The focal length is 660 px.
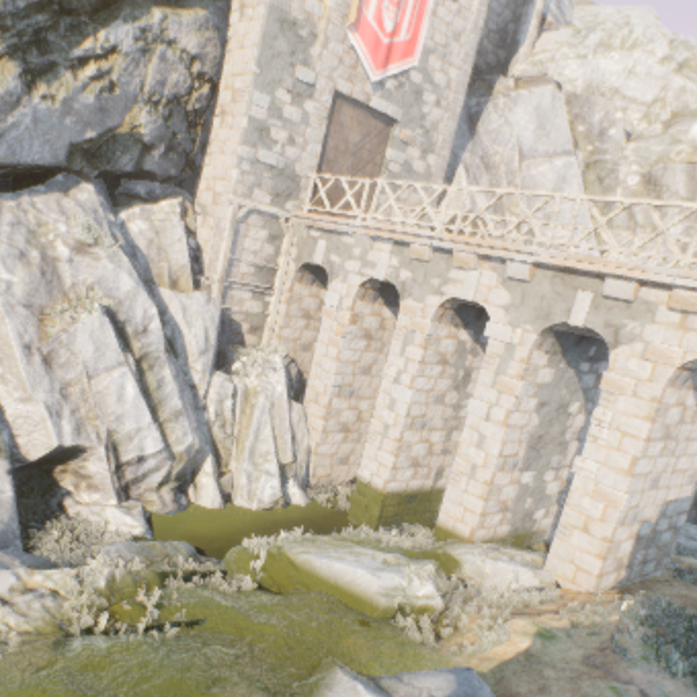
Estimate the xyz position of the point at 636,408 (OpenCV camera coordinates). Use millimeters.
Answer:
(5698, 1270, 13338)

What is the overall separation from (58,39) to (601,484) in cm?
1609

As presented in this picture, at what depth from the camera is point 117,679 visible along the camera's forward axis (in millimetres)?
8355

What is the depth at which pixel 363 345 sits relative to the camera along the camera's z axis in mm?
20202

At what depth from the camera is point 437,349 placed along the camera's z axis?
701 inches

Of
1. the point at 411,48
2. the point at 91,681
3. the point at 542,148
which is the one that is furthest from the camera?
the point at 542,148

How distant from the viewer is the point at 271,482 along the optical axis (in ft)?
60.0

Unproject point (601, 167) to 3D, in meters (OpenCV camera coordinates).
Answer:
(11.21, -7.90, 30.91)

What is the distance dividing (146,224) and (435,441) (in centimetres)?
1050

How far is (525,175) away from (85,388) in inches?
820

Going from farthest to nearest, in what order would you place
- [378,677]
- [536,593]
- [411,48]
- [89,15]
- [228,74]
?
[411,48], [228,74], [89,15], [536,593], [378,677]

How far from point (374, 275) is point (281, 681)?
12.1m

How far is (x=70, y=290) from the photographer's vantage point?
16060 mm

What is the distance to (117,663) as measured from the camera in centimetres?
877

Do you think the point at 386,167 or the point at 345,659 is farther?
the point at 386,167

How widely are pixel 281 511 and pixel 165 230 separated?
8.95 meters

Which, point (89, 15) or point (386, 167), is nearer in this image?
point (89, 15)

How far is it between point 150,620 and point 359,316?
11372 mm

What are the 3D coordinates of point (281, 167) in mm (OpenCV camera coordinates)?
(-2124, -5537, 20974)

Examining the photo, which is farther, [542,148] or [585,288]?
[542,148]

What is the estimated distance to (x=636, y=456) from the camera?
43.4 ft

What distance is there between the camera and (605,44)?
107ft

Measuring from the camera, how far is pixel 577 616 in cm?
1170
